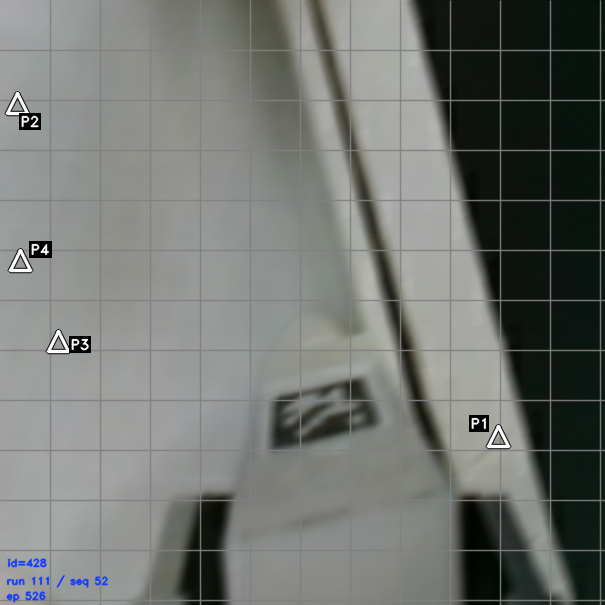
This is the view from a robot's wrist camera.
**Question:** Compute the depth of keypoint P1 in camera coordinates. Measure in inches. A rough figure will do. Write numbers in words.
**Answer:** five inches

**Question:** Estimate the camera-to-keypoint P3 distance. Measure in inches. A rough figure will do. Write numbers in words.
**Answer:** six inches

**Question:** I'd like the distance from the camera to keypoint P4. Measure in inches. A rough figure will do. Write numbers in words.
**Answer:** six inches

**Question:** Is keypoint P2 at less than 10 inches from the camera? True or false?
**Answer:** true

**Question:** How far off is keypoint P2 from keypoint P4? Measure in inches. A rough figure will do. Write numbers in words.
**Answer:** one inch

